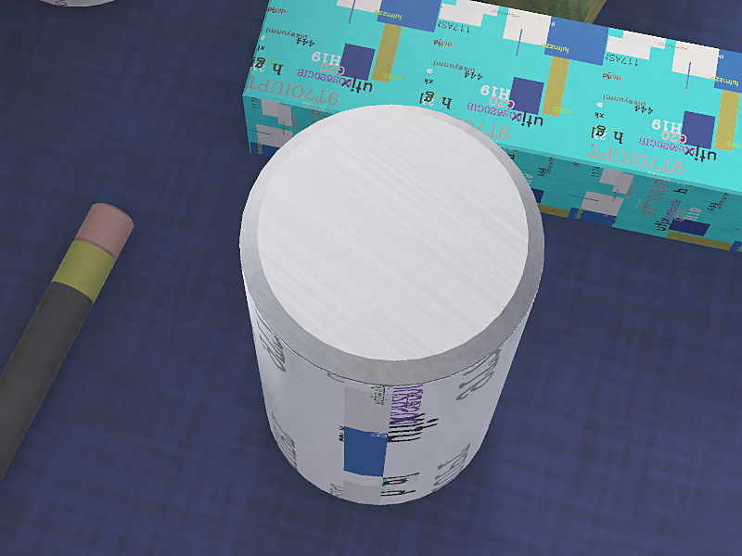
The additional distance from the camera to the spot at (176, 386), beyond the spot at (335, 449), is 6.4 centimeters.
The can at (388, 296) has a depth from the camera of 29.8 centimeters.
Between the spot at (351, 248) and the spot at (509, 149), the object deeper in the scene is the spot at (509, 149).
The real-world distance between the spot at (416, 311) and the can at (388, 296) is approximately 0.7 centimeters.
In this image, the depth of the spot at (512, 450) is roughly 41.2 centimeters.
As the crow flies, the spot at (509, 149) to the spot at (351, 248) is 11.7 centimeters.
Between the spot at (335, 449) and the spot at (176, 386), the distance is 8.1 centimeters.
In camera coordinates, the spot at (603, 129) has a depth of 40.7 centimeters.
